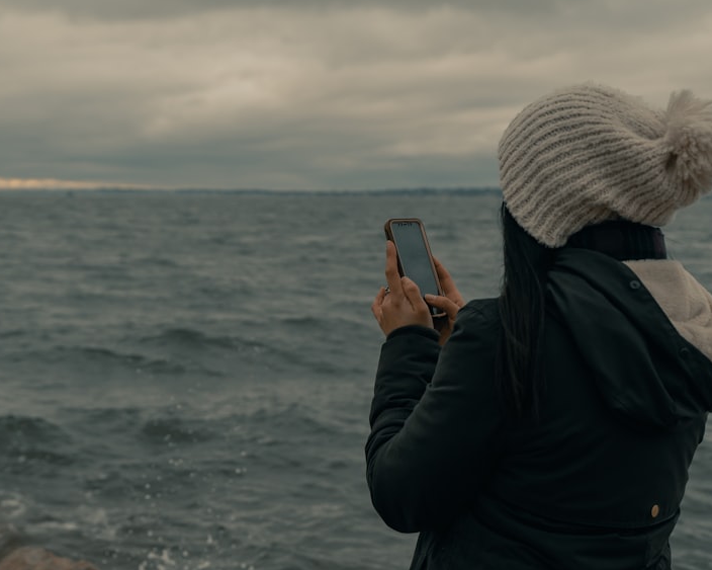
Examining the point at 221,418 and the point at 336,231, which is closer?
the point at 221,418

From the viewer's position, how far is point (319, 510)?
892 cm

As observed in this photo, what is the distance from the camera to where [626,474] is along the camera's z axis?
168 centimetres

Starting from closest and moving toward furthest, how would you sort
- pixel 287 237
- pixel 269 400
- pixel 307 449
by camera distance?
pixel 307 449, pixel 269 400, pixel 287 237

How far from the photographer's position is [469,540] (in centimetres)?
177

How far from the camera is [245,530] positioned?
332 inches

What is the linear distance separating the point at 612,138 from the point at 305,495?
8166 mm

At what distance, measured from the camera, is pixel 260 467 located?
33.3 ft

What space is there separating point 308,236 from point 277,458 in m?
47.3

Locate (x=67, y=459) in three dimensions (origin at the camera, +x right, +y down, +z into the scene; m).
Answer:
(-3.48, 2.10, 10.39)

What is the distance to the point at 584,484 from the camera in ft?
5.45

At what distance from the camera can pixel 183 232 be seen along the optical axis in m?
64.2

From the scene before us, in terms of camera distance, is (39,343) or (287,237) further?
(287,237)

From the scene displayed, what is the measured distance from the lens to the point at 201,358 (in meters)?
16.4

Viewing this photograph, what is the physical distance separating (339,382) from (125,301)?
12098mm

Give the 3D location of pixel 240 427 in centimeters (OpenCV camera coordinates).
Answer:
(-156, 192, 1170)

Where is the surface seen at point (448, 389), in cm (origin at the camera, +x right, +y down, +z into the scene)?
(17, 19, 160)

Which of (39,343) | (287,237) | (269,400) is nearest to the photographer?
(269,400)

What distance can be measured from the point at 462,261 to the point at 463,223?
41329mm

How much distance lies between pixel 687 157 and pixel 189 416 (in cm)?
1121

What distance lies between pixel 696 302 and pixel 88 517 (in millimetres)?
8060

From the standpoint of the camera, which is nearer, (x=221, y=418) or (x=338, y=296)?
(x=221, y=418)

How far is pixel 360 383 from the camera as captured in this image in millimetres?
14373
